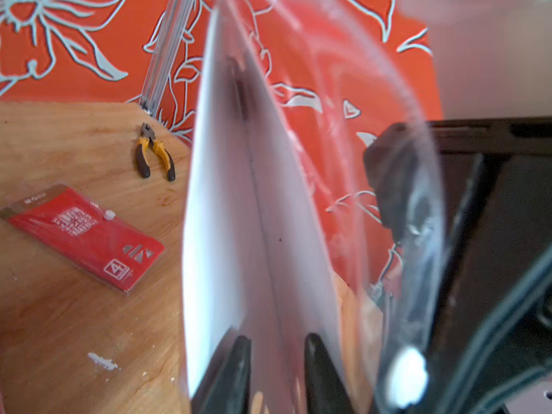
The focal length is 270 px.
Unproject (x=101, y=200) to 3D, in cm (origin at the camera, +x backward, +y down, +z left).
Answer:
(-38.7, -0.9, 24.8)

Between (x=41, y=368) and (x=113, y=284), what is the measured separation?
0.092 metres

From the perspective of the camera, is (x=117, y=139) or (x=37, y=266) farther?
(x=117, y=139)

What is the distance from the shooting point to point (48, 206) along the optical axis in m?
0.332

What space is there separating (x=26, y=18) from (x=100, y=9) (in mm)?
120

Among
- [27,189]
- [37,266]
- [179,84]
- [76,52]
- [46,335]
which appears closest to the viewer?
[46,335]

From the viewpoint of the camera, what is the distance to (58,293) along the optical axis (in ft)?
0.912

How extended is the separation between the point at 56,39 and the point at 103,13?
0.314 ft

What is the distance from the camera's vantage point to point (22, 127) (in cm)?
40.3

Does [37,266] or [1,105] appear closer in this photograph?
[37,266]

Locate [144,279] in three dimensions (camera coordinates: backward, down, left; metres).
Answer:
(-0.340, 0.083, 0.161)

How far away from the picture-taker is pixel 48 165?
0.383 metres

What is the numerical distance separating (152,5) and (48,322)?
0.586 m

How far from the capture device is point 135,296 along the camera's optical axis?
0.318m

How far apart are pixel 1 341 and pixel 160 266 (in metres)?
0.155

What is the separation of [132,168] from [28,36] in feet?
0.803

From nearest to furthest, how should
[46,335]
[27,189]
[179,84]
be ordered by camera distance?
[46,335] < [27,189] < [179,84]

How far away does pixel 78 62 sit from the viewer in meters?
0.504

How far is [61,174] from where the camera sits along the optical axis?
385 mm

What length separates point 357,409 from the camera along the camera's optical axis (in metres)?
0.068

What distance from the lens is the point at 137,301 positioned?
315 mm

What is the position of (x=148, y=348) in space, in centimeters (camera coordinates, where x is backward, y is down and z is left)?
(-28.7, 13.5, 13.1)
